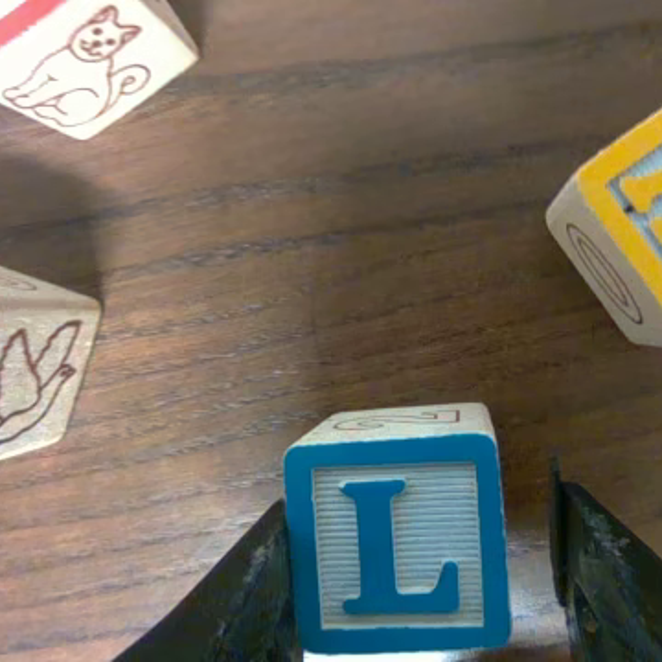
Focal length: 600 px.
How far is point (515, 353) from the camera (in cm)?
11.1
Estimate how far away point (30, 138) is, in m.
0.118
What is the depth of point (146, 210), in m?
0.116
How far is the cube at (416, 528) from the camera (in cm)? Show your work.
Real size ≈ 2.9 cm
Endpoints: (288, 537), (503, 523)
Apparent size = √((503 - 288)² + (537 - 523)²) = 215 px
Depth = focal length · real size / apparent size = 600 · 2.9 / 215 = 8.1 cm
